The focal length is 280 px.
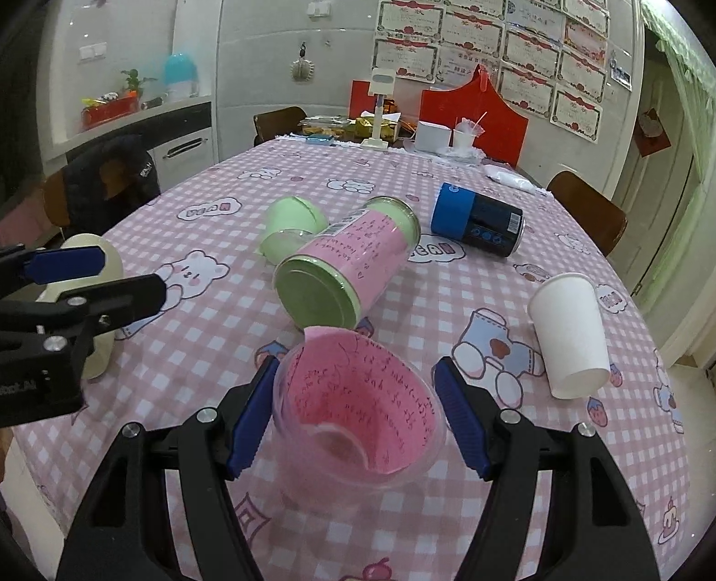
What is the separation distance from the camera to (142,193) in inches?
30.02

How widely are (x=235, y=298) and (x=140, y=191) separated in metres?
0.939

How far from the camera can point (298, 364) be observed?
0.111 m

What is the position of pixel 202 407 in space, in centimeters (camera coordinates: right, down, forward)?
(-10.1, 7.6, 15.2)

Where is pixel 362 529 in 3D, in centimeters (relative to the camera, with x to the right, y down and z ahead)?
(0.2, 12.7, 10.9)

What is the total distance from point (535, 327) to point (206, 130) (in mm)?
1634

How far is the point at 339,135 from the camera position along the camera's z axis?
791 millimetres

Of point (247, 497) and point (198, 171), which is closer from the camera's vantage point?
point (247, 497)

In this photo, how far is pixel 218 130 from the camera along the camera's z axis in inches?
48.96

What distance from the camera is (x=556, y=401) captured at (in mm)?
175

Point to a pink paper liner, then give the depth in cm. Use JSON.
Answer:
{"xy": [358, 411], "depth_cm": 13.5}

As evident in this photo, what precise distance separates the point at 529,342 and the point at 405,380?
0.168m

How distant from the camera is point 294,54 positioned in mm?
939

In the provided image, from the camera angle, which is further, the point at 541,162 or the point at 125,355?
the point at 541,162

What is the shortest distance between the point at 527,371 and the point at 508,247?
0.533 ft

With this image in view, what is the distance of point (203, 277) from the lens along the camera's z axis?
0.246 metres

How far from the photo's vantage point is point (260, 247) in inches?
9.70

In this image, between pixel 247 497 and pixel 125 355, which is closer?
pixel 247 497
